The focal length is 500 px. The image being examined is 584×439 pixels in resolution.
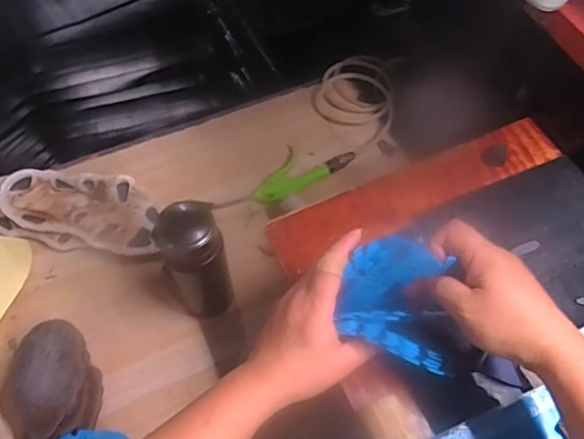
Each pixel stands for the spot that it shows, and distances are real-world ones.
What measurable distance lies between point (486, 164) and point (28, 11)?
913mm

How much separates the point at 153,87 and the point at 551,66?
0.754 meters

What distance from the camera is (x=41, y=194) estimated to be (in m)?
0.772

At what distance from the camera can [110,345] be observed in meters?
0.705

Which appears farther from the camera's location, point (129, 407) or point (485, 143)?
point (129, 407)

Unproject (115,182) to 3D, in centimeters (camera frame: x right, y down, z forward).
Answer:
(-27.4, -5.7, 78.0)

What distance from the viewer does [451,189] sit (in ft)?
1.722

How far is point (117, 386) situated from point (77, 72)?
2.017ft

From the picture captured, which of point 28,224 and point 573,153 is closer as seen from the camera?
point 573,153

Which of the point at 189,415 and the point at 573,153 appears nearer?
the point at 189,415

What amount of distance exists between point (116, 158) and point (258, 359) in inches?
22.79

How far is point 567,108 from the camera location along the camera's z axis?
588 mm

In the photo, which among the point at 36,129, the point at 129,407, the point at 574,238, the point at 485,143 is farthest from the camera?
the point at 36,129

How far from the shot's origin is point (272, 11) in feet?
4.091

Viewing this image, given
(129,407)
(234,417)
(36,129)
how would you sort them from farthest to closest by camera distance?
1. (36,129)
2. (129,407)
3. (234,417)

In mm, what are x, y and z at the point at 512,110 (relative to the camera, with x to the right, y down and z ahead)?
(287, -142, 638)

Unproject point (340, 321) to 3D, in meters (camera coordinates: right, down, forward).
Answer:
(0.039, 0.081, 0.395)

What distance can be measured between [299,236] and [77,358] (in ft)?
1.133

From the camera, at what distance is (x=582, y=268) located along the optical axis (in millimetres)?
489

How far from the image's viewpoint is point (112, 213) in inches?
29.76

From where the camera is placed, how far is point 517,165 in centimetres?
55.2

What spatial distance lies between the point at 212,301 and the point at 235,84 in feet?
2.020

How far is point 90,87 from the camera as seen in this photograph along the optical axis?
0.983 m
